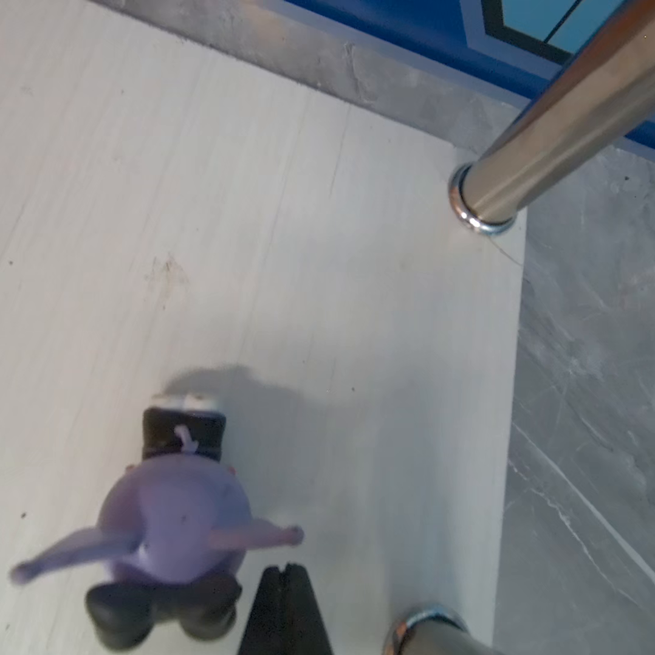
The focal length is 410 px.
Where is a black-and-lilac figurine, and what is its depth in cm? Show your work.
Location: (173, 535)
Opposite edges: (111, 489), (239, 596)
Size in the image = √((239 − 111)² + (596 − 489)²) = 167 px
True size ≈ 3.6 cm
Depth = focal length × true size / size in the image = 410 × 3.6 / 167 = 8.8 cm
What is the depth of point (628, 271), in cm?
26.1
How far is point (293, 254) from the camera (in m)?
0.146
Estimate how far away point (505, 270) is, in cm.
16.2
